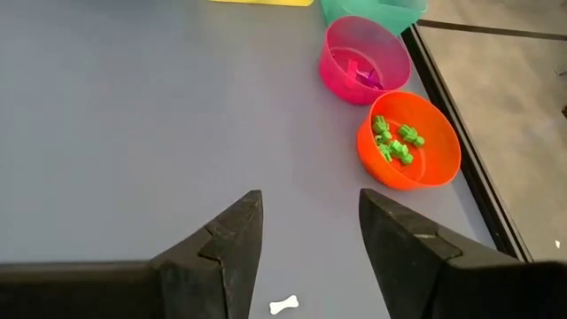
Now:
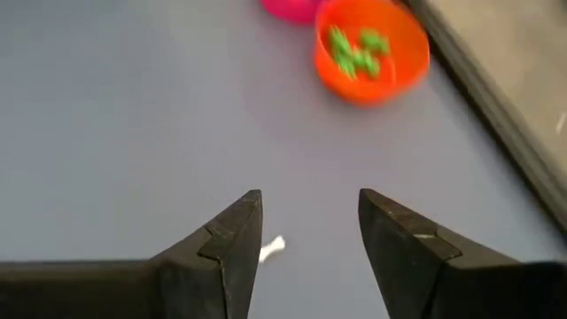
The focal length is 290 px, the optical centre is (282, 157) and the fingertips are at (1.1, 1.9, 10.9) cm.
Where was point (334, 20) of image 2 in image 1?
[383, 112]
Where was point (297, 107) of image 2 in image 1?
[333, 175]
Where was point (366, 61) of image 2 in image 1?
[402, 151]
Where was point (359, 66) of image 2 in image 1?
[394, 154]
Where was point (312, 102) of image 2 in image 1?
[347, 174]
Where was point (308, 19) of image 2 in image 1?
[359, 101]
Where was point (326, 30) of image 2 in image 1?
[374, 118]
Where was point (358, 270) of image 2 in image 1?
out of view
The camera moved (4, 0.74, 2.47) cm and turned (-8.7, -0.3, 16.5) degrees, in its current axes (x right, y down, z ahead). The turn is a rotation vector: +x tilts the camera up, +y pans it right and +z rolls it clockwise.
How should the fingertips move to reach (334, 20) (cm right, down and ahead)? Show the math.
In image 1: (383, 112)
Lens distortion: small
With the camera's turn undone = (383, 112) rotated by (8.7, 0.3, -16.5) degrees = (365, 37)
Disparity in x = 365 − 334 = 31 px
Pixels from centre = 365 − 282 = 83 px
Depth = (focal length × move right − pixels from centre × move ahead) ÷ disparity = (290 × 4 − 83 × 2.47) ÷ 31 = (1160 − 205.01) ÷ 31 = 954.99 ÷ 31 = 30.8 cm
Right of the camera = (x − centre x) × depth ÷ focal length = (334 − 282) × 30.8 ÷ 290 = 5.5 cm
Down from the camera = (y − centre y) × depth ÷ focal length = (20 − 157) × 30.8 ÷ 290 = -14.6 cm
From the fingertips = (right, down, depth) − fingertips = (5.5, -14.6, 30.8) − (1.1, 1.9, 10.9) = (4.4, -16.5, 19.9) cm
Would closing now pinch that exact spot? no
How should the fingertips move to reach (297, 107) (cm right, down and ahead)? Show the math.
In image 1: (333, 175)
Lens distortion: small
With the camera's turn undone = (333, 175) rotated by (8.7, 0.3, -16.5) degrees = (332, 116)
Disparity in x = 332 − 297 = 35 px
Pixels from centre = 332 − 282 = 50 px
Depth = (focal length × move right − pixels from centre × move ahead) ÷ disparity = (290 × 4 − 50 × 2.47) ÷ 35 = (1160 − 123.5) ÷ 35 = 1036.5 ÷ 35 = 29.6 cm
Right of the camera = (x − centre x) × depth ÷ focal length = (297 − 282) × 29.6 ÷ 290 = 1.5 cm
Down from the camera = (y − centre y) × depth ÷ focal length = (107 − 157) × 29.6 ÷ 290 = -5.1 cm
From the fingertips = (right, down, depth) − fingertips = (1.5, -5.1, 29.6) − (1.1, 1.9, 10.9) = (0.4, -7.0, 18.7) cm
Would closing now pinch that exact spot? no
